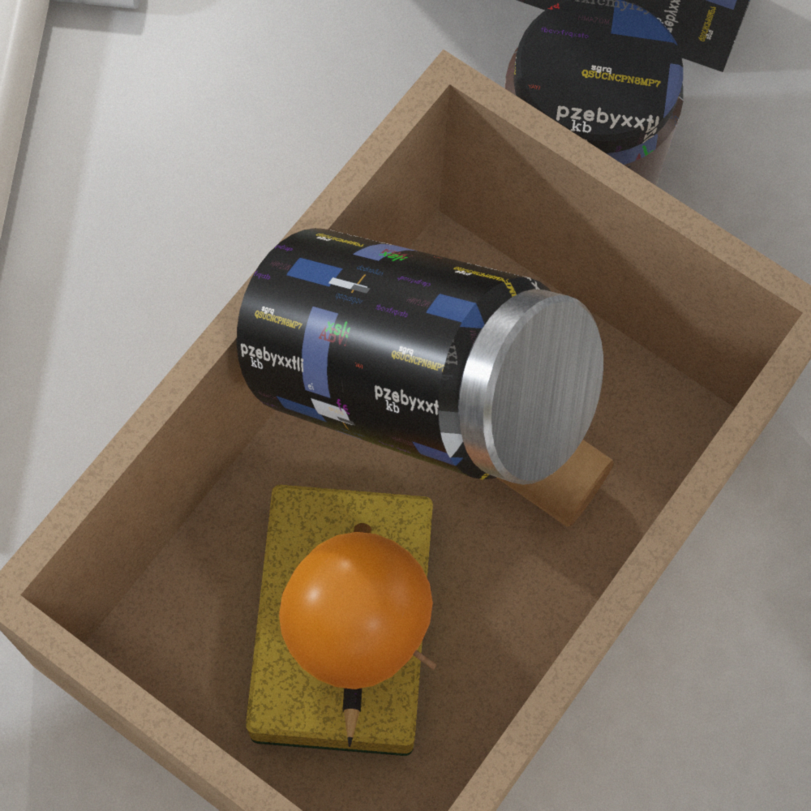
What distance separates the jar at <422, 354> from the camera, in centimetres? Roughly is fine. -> 60 cm
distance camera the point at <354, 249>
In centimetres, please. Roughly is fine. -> 65 cm
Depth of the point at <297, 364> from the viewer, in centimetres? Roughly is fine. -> 64 cm
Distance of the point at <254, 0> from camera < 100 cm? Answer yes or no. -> yes
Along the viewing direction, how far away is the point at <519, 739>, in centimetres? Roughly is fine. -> 62 cm
